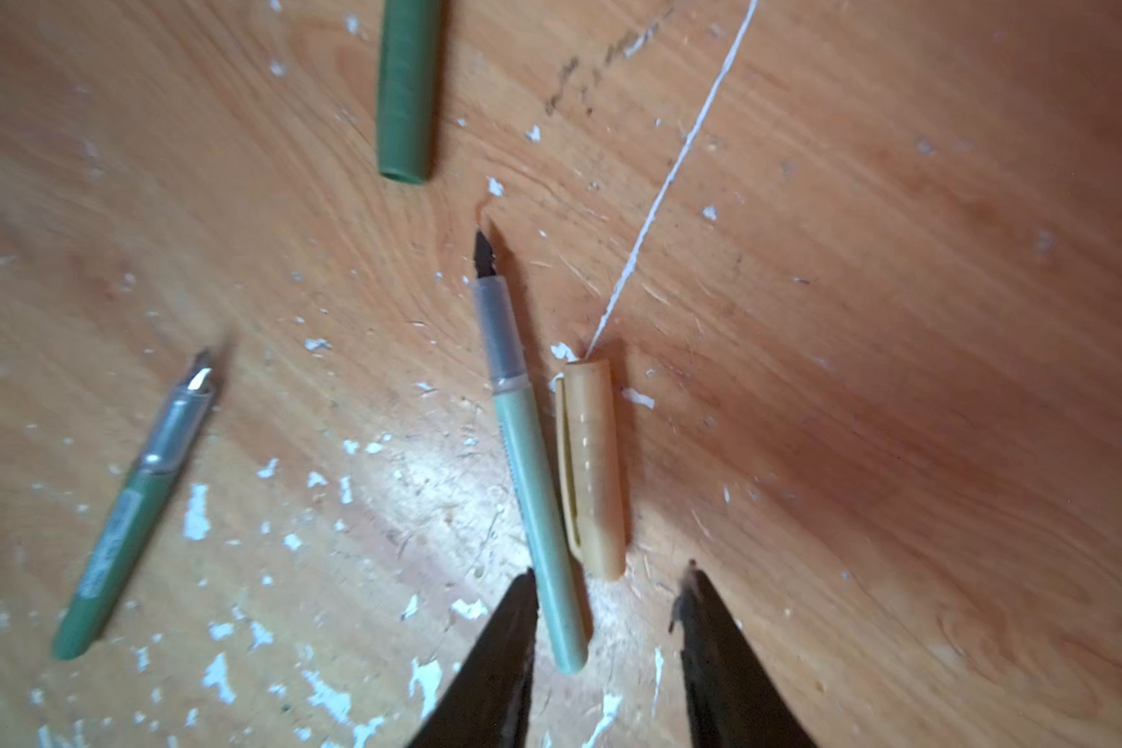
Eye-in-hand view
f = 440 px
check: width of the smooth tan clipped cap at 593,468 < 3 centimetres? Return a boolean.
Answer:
True
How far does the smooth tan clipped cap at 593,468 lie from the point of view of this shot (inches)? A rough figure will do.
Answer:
Looks like 5 inches.
